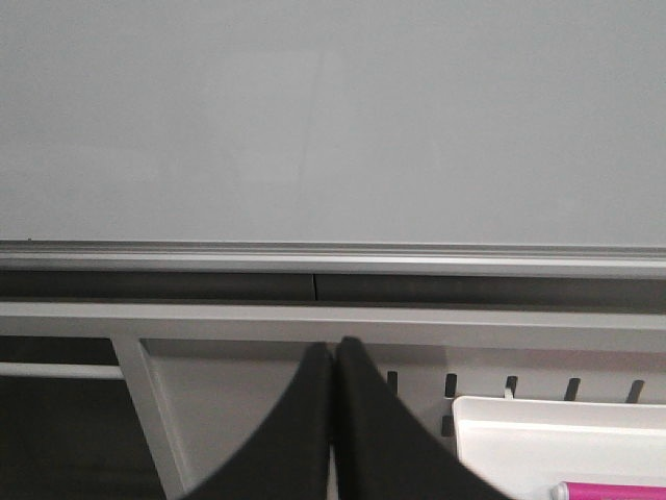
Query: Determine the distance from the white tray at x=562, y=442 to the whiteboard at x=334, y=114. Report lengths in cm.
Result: About 28.3cm, straight-line.
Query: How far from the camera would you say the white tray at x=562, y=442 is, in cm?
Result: I'd estimate 36.5cm.
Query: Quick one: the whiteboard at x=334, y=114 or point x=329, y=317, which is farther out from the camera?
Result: That's point x=329, y=317.
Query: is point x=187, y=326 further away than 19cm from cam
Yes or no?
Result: Yes.
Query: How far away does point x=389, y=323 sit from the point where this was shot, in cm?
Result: It's roughly 32.8cm from the lens.
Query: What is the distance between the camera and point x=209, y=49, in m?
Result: 0.251m from the camera.
